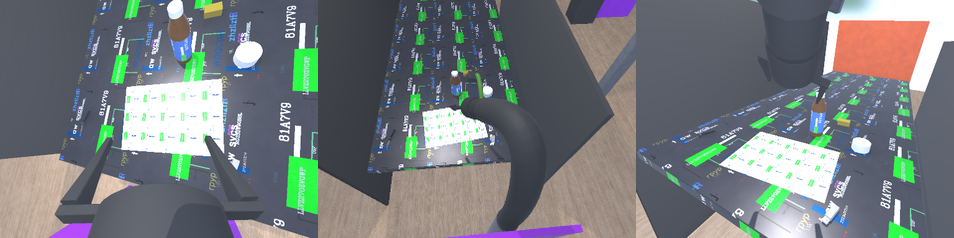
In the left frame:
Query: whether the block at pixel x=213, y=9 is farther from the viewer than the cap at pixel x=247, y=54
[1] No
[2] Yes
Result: 2
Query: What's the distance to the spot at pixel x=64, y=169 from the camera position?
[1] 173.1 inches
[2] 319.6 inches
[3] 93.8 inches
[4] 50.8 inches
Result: 4
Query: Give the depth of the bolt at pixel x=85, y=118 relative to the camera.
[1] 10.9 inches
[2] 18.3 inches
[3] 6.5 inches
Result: 2
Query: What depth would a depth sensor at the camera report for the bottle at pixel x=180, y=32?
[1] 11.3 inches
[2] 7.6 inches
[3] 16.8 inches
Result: 1
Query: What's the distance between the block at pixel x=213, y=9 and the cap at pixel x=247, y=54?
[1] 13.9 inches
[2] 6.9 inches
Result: 2
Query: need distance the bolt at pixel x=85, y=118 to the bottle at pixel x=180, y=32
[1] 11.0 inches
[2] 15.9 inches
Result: 2
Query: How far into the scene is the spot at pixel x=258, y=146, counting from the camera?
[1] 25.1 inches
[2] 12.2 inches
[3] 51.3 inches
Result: 2
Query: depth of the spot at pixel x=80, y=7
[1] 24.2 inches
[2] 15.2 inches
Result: 1
